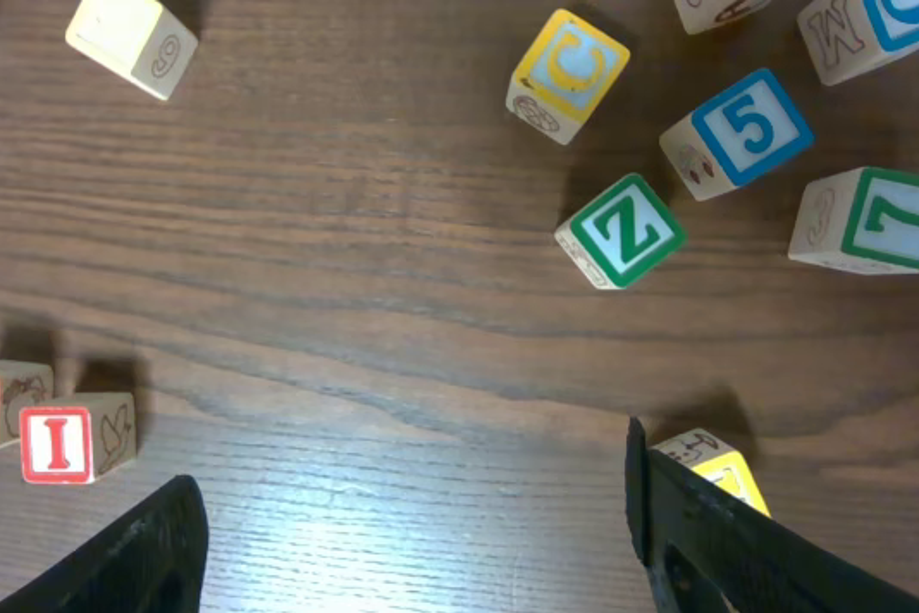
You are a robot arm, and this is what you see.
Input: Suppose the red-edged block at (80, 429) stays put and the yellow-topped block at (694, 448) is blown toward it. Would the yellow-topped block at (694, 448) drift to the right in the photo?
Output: No
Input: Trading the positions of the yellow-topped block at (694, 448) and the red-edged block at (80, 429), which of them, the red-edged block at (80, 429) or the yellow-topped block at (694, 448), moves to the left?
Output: The yellow-topped block
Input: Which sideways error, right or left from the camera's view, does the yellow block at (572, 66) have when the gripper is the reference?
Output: Right
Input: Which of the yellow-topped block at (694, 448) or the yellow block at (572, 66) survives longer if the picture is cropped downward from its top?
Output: The yellow-topped block
